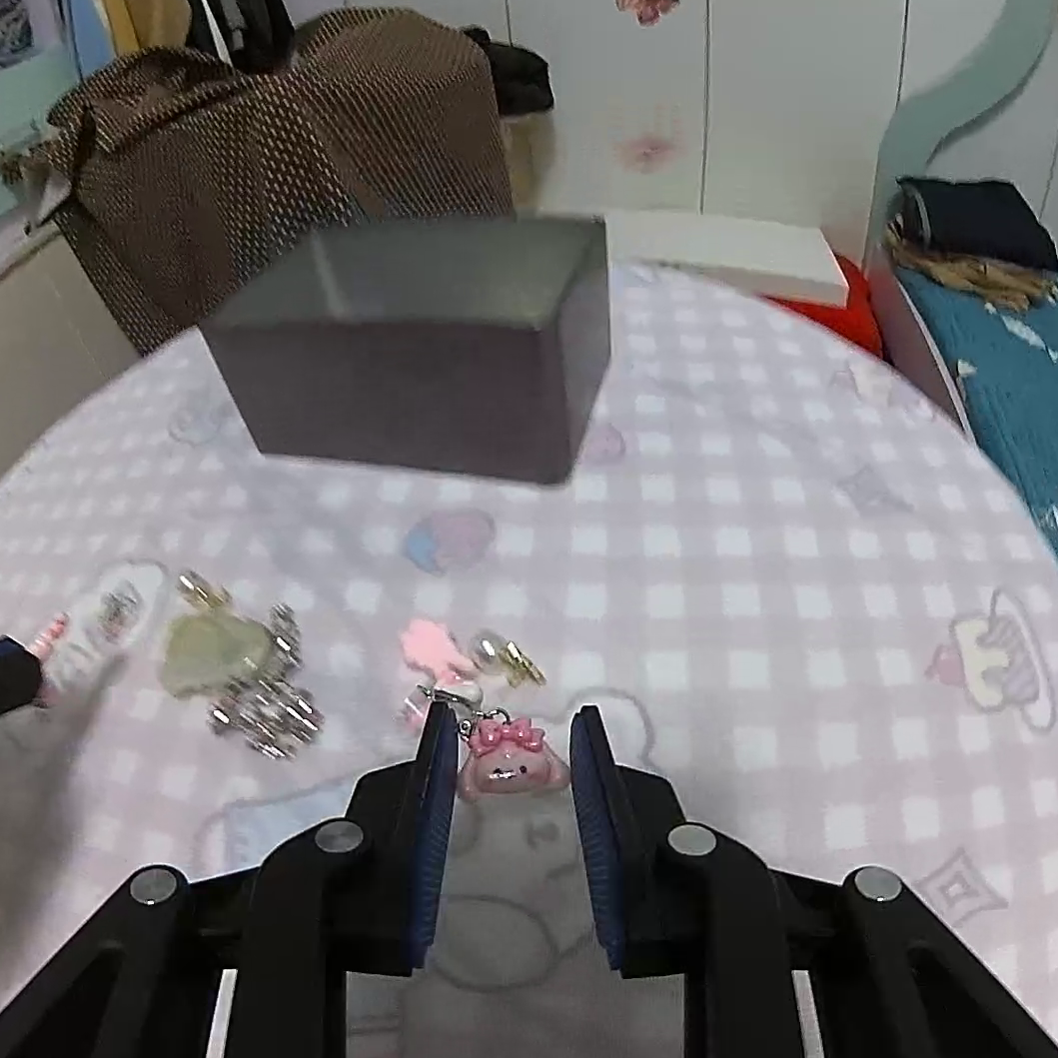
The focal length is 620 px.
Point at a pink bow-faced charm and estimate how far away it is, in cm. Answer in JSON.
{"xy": [509, 755], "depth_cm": 16.1}
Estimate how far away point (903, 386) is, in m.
0.24
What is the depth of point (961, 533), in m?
0.18
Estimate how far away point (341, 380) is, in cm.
20.7
